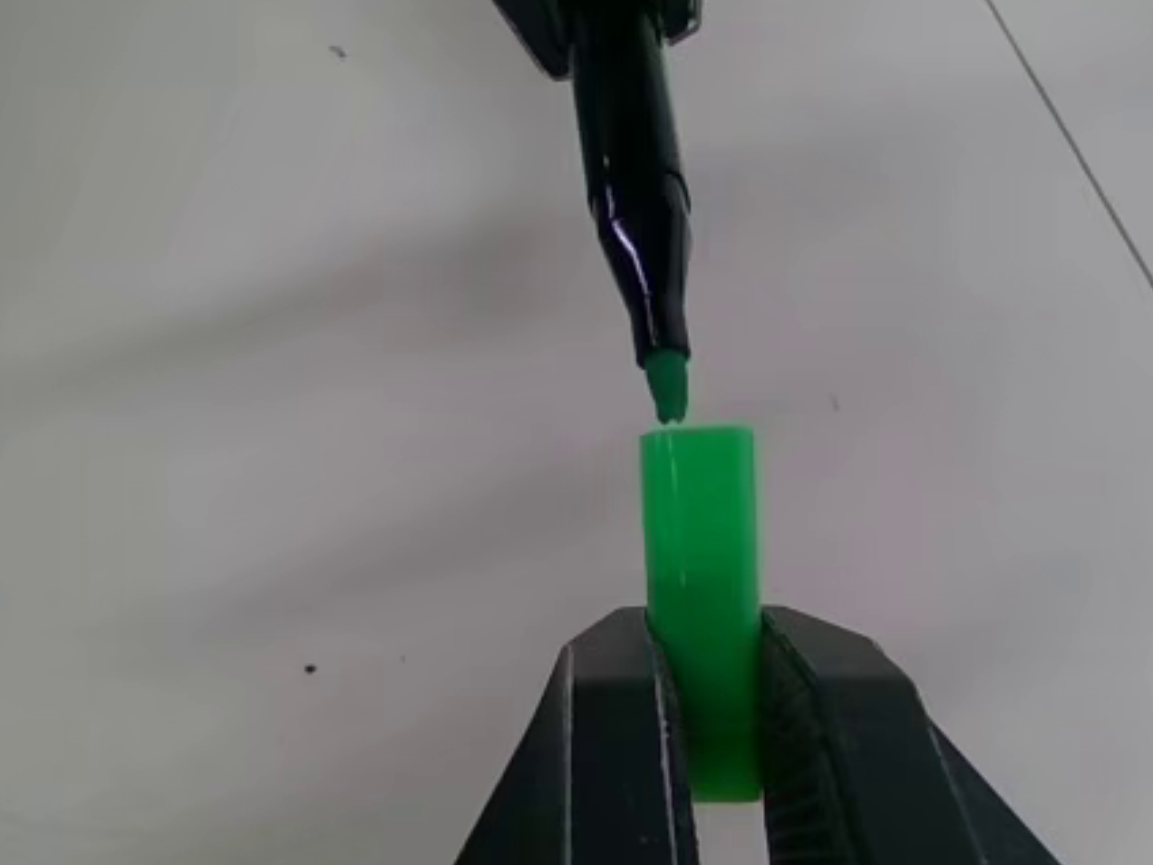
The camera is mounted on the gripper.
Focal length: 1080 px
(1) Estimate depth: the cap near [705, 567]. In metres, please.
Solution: 0.095 m
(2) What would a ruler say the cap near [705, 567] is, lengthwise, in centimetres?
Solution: 3.4 cm
